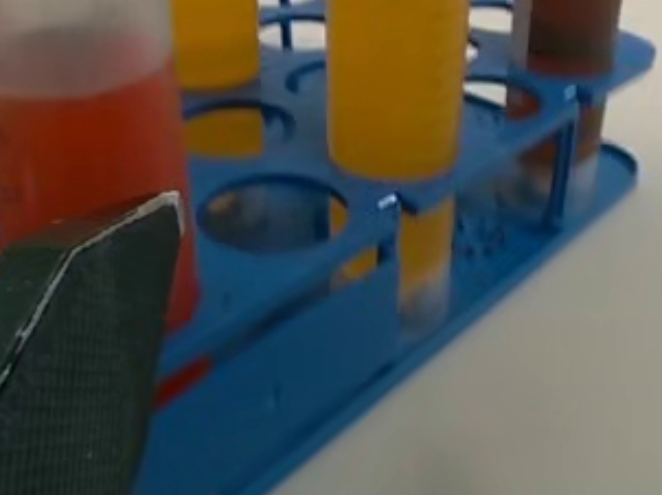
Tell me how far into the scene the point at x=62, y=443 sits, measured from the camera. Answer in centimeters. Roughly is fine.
~7 cm.
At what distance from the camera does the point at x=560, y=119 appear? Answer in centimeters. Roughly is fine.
~21 cm.
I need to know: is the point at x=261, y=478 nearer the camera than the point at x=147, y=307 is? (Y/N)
N.
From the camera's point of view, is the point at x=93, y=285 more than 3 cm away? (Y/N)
Y.
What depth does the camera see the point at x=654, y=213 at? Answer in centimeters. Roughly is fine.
~25 cm.
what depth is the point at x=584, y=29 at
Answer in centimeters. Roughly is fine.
~22 cm.
